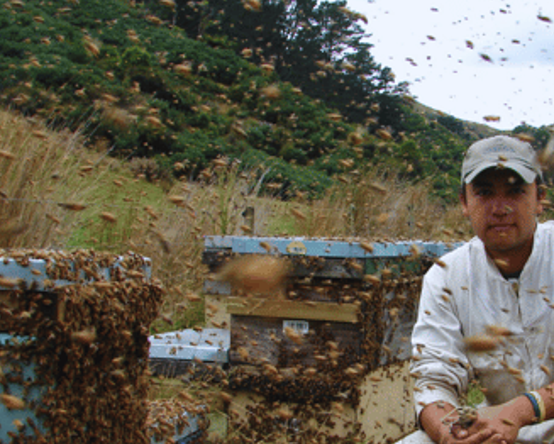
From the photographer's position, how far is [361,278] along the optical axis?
145 inches

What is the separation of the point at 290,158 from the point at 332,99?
125cm

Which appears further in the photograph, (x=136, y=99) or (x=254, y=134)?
(x=136, y=99)

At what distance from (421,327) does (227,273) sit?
1300mm

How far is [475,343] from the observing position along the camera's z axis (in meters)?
2.87

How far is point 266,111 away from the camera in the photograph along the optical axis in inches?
502

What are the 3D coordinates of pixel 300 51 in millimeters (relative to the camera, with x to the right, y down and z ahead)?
(332, -2290, 9876)

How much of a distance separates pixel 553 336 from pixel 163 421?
62.4 inches

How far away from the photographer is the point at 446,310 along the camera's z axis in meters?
2.96

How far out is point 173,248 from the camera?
704 centimetres

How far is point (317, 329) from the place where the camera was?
376 cm

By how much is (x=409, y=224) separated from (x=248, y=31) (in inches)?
301

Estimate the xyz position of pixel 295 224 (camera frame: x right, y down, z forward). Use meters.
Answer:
(0.20, 0.03, 7.67)

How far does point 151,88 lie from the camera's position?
1704 centimetres

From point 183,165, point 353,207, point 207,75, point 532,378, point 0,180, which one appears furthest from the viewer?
point 207,75

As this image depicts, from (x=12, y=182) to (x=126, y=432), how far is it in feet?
9.73

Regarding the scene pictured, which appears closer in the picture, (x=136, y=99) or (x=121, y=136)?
(x=121, y=136)

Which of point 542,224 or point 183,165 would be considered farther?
point 183,165

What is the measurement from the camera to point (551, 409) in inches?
101

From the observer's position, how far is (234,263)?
3.92 meters

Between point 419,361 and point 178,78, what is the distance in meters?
15.0

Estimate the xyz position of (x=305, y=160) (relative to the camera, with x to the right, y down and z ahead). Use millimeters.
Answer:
(497, -1041, 12289)

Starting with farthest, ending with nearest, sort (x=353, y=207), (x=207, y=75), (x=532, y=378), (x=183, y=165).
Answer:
1. (x=207, y=75)
2. (x=183, y=165)
3. (x=353, y=207)
4. (x=532, y=378)
